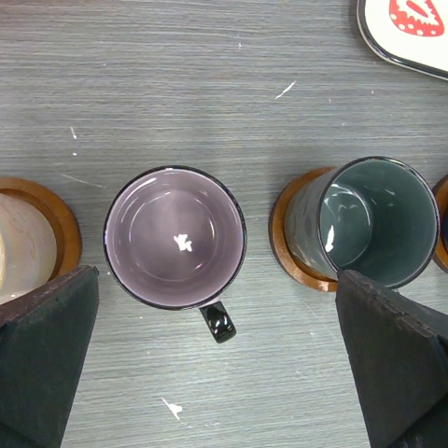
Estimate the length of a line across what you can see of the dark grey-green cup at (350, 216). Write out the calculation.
True size ~ 10.9 cm
Endpoints: (288, 207), (438, 230)
Size in the image = sqrt((438 - 288)**2 + (230 - 207)**2) = 152 px
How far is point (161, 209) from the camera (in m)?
0.339
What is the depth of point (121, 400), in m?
0.332
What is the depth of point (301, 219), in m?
0.296
